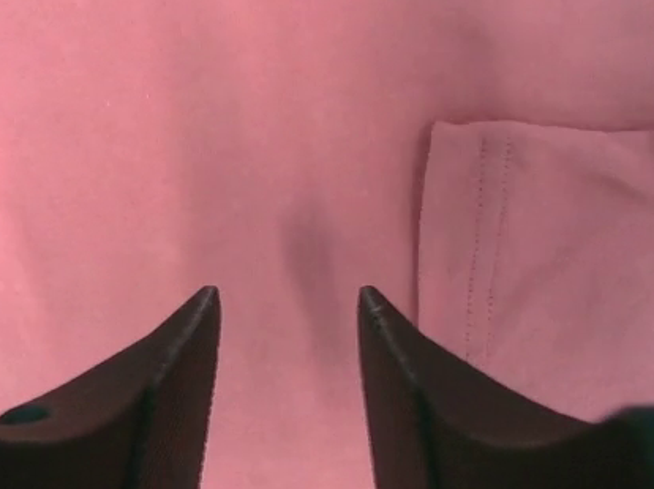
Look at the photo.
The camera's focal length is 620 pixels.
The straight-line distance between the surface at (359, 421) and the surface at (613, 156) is 108 millimetres.
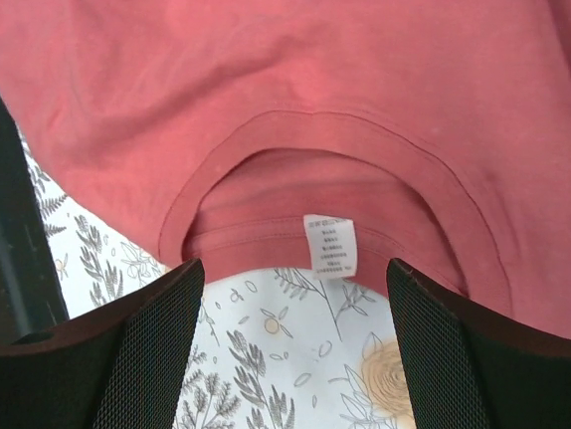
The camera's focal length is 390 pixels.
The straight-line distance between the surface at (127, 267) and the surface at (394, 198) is 183 millimetres.
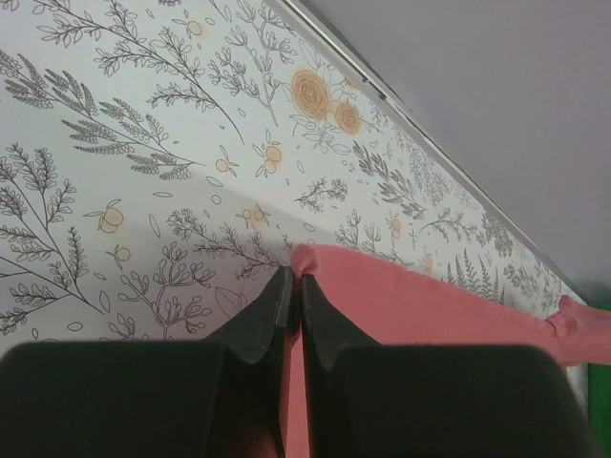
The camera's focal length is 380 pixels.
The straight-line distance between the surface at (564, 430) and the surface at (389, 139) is 338 millimetres.
